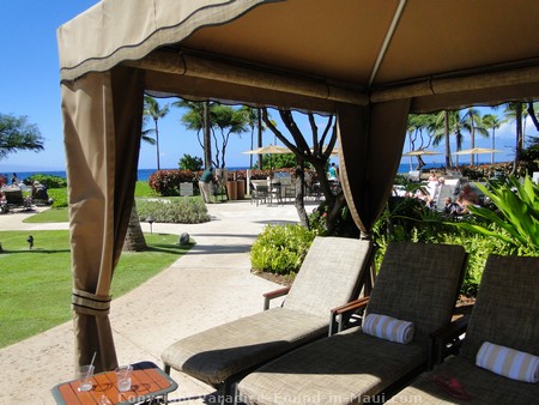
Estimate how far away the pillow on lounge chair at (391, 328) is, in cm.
323.4
